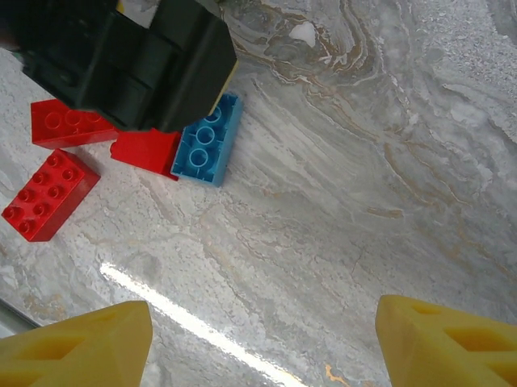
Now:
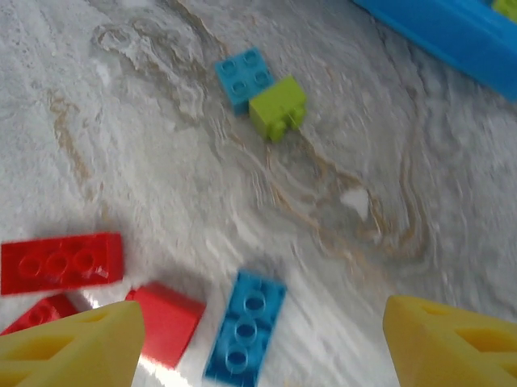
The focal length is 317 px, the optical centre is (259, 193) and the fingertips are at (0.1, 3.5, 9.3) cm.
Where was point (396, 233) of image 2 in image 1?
[343, 52]
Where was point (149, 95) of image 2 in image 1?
out of view
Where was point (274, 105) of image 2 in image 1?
out of view
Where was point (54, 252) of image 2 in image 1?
[70, 110]
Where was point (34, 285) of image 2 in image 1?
[56, 135]
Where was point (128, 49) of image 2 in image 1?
out of view
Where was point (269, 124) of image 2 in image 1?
out of view
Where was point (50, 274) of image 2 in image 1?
[68, 126]
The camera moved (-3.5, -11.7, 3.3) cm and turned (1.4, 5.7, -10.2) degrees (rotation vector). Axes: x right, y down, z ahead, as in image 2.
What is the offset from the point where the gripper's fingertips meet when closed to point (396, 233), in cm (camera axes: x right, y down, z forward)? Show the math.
Match in image 1: (343, 52)
Lens distortion: small
Corrected for the turn = (343, 52) rotated by (-1.4, -5.7, 10.2) degrees = (331, 78)
Disparity in y = 78 - 233 = -155 px
Pixels from centre = 78 - 193 = -115 px
Depth = (focal length * move down - pixels from centre * move ahead) / disparity = (317 * (-11.7) - (-115) * 3.3) / (-155) = (-3708.9 - (-379.5)) / (-155) = -3329.4 / (-155) = 21.5 cm
Right of the camera = (x - centre x) * depth / focal length = (396 - 259) * 21.5 / 317 = 9.3 cm
Down from the camera = (y - centre y) * depth / focal length = (233 - 193) * 21.5 / 317 = 2.7 cm
From the fingertips = (right, down, depth) - fingertips = (9.3, 2.7, 21.5) - (0.1, 3.5, 9.3) = (9.2, -0.8, 12.2) cm
Between the fingers? no
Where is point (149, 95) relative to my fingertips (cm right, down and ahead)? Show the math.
Match in image 1: out of view, so can't triangulate
Depth by eye ~ 22.4 cm
Right of the camera = (x - centre x) * depth / focal length = (149 - 259) * 22.4 / 317 = -7.8 cm
Down from the camera = (y - centre y) * depth / focal length = (95 - 193) * 22.4 / 317 = -6.9 cm
From the fingertips = (right, down, depth) - fingertips = (-7.8, -6.9, 22.4) - (0.1, 3.5, 9.3) = (-7.9, -10.4, 13.1) cm
Between the fingers? no
